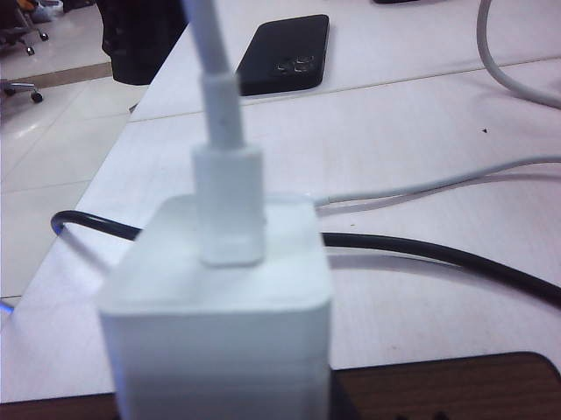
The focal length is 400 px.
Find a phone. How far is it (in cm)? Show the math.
Pixel: (283, 60)
Edges: (242, 59), (325, 50)
Apparent size = √((325 - 242)² + (59 - 50)²) = 83 px
True size ≈ 8.4 cm
Distance = focal length × true size / apparent size = 400 × 8.4 / 83 = 40.5 cm
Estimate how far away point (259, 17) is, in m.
0.53
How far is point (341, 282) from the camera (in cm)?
19.8
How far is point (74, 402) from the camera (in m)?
0.14
